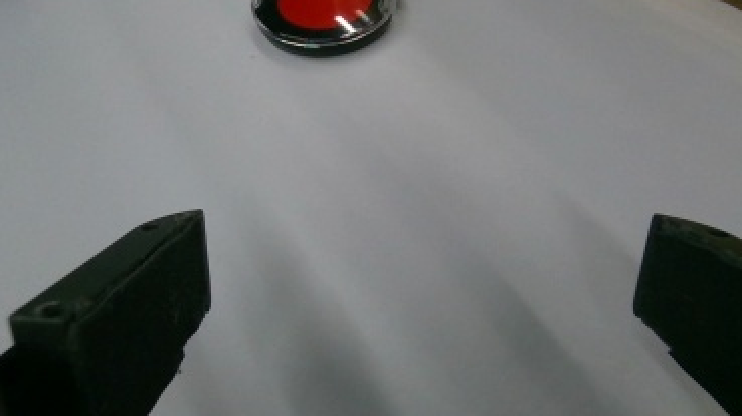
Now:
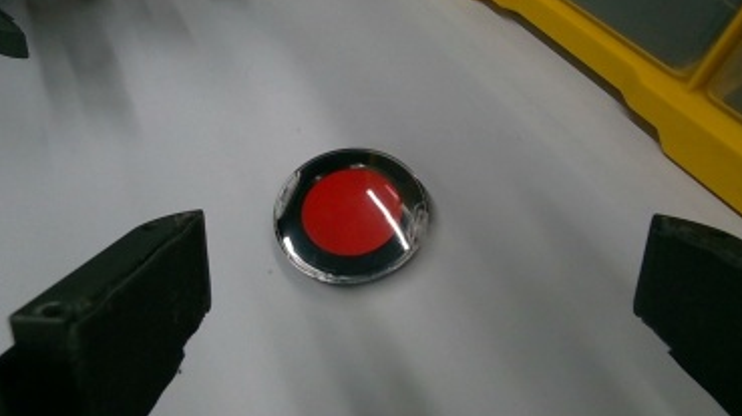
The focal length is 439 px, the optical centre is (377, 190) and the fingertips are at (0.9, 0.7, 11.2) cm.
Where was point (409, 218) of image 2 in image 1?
out of view
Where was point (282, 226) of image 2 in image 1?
[260, 13]
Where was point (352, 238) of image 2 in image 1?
[327, 15]
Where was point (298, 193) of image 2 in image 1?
out of view
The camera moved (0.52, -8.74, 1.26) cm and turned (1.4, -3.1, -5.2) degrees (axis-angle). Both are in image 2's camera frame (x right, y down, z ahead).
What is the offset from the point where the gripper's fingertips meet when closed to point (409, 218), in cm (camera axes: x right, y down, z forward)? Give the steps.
In image 1: out of view, so can't triangulate
Estimated depth ≈ 17.4 cm
Right of the camera = (x − centre x) × depth ÷ focal length = (409 − 377) × 17.4 ÷ 439 = 1.3 cm
Down from the camera = (y − centre y) × depth ÷ focal length = (218 − 190) × 17.4 ÷ 439 = 1.1 cm
Offset = (right, down, depth) − fingertips = (1.3, 1.1, 17.4) − (0.9, 0.7, 11.2) = (0.4, 0.4, 6.2) cm
Between the fingers? no
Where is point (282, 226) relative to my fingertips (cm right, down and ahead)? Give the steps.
In image 1: (260, 13)
Lens distortion: small
Corrected for the turn = (260, 13) rotated by (-1.4, 3.1, 5.2) degrees = (302, 19)
Disparity in y = 19 − 226 = -207 px
Pixels from centre = 19 − 190 = -171 px
Depth = (focal length × move down − pixels from centre × move ahead) ÷ disparity = (439 × (-8.74) − (-171) × 1.26) ÷ (-207) = (-3836.86 − (-215.46)) ÷ (-207) = -3621.4 ÷ (-207) = 17.5 cm
Right of the camera = (x − centre x) × depth ÷ focal length = (282 − 377) × 17.5 ÷ 439 = -3.8 cm
Down from the camera = (y − centre y) × depth ÷ focal length = (226 − 190) × 17.5 ÷ 439 = 1.4 cm
Offset = (right, down, depth) − fingertips = (-3.8, 1.4, 17.5) − (0.9, 0.7, 11.2) = (-4.7, 0.7, 6.3) cm
Between the fingers? no
